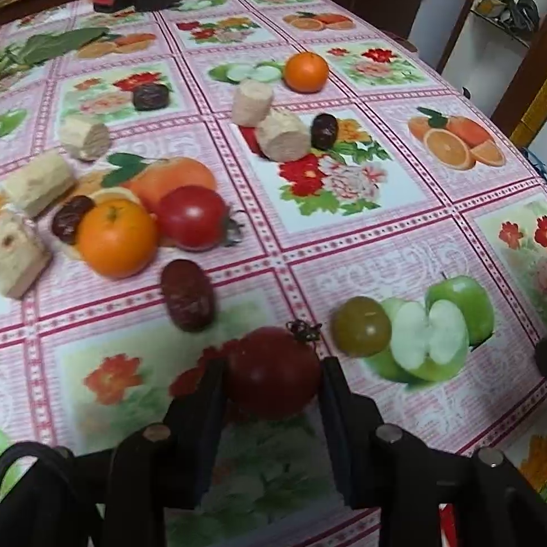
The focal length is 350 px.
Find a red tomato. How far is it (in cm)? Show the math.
Location: (192, 214)
Opposite edges: (158, 217), (228, 217)
Size in the image = 228 - 158 = 70 px
Real size ≈ 3.1 cm
Distance from the camera = focal length · real size / size in the image = 350 · 3.1 / 70 = 15.5 cm
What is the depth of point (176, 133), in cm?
20.3
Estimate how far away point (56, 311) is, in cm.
13.4
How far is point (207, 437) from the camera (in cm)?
8.3
